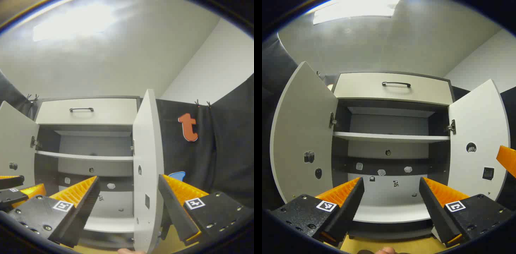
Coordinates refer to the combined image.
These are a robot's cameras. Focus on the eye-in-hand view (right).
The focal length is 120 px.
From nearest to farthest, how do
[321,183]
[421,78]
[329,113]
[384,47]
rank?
[321,183] → [329,113] → [421,78] → [384,47]

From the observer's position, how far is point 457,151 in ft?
1.054

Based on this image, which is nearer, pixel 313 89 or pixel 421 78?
pixel 313 89

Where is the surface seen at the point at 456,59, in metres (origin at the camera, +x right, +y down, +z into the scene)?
(1.170, -1.353, 1.364)

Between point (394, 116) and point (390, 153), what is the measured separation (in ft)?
0.790

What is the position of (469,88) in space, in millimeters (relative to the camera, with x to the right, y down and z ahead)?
(1342, -742, 1447)

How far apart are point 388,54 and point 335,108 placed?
1.740 metres

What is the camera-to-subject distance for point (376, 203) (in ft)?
1.712

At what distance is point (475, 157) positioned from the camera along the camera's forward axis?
0.231 metres

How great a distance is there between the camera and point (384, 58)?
1.619m

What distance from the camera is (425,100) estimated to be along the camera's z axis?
0.405 meters

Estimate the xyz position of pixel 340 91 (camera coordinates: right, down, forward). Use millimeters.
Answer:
(-190, -156, 393)

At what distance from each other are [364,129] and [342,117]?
183mm

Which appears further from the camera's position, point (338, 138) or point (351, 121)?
point (351, 121)

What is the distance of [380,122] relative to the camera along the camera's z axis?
648mm

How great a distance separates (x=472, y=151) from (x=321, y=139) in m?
0.441

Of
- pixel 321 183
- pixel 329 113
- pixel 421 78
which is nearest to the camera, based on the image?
pixel 321 183

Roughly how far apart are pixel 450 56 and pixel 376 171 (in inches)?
83.99

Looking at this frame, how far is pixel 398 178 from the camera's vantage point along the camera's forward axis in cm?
59.3

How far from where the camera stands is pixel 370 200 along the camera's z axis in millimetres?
550

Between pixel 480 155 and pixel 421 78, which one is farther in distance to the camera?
pixel 421 78

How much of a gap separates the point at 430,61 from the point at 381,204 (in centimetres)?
226.6

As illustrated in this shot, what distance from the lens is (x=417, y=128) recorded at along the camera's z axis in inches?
25.60
